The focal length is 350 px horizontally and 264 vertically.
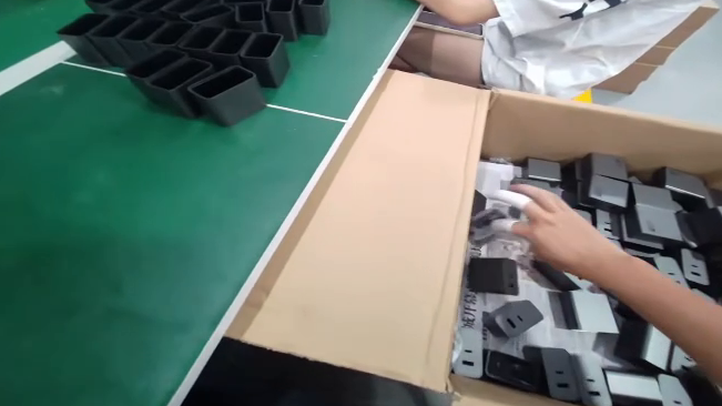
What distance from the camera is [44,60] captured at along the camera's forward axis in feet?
1.26

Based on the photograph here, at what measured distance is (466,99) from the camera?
423 mm

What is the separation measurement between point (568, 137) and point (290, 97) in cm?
45.3

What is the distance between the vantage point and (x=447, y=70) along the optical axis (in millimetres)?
668

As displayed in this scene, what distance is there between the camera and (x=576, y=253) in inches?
14.69

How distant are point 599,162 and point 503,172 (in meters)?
0.15

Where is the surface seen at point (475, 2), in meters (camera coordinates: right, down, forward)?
(0.163, -0.371, 0.411)

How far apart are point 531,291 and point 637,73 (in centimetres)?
131.5

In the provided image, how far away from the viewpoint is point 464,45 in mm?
613

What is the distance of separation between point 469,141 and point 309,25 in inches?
11.34

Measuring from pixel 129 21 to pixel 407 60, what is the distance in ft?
1.76

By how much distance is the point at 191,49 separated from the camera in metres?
0.32

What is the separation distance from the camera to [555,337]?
20.20 inches

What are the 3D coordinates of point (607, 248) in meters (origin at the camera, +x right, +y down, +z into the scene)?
(0.251, 0.060, 0.367)

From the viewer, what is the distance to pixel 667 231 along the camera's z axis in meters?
0.48

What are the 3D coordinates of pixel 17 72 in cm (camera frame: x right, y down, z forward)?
(-38.9, -19.4, 37.7)

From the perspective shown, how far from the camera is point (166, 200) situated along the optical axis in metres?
0.31

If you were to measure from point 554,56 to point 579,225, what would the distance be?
1.407 ft
